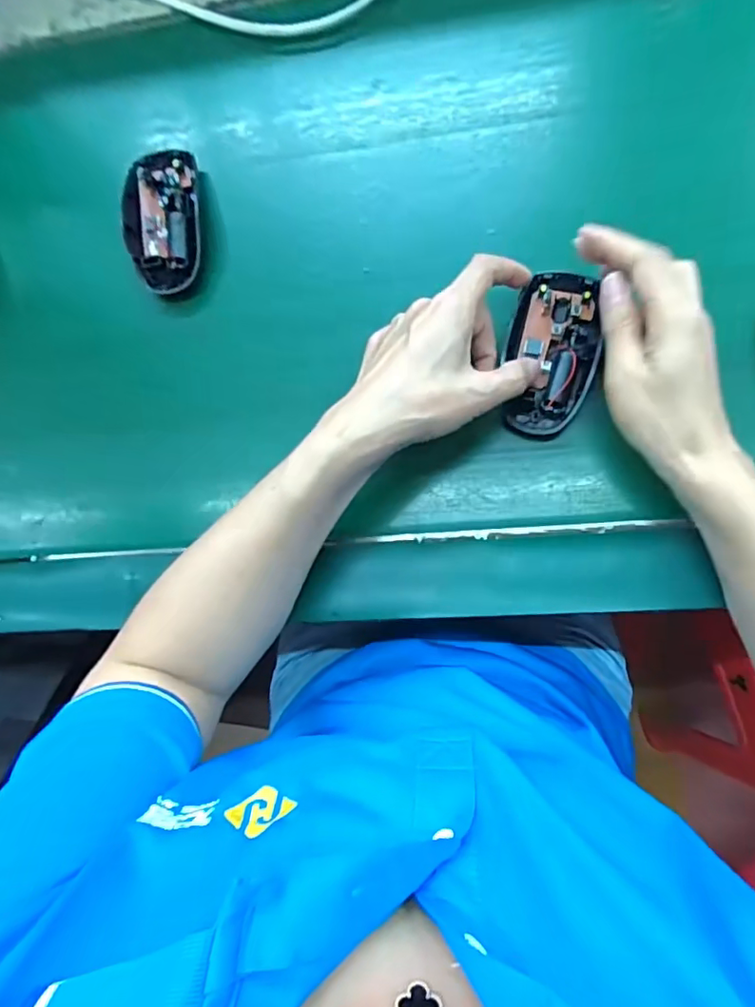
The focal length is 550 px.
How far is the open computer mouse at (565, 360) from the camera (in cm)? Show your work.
Edge pixels: (573, 273), (531, 439)
True size: about 11.1 cm
Size in the image = sqrt((573 - 531)^2 + (439 - 273)^2) = 171 px
Distance = focal length * true size / size in the image = 550 * 11.1 / 171 = 35.7 cm
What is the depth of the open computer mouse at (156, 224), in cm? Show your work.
Edge pixels: (157, 151), (167, 298)
True size: about 10.8 cm
Size in the image = sqrt((167 - 157)^2 + (298 - 151)^2) = 147 px
Distance = focal length * true size / size in the image = 550 * 10.8 / 147 = 40.4 cm
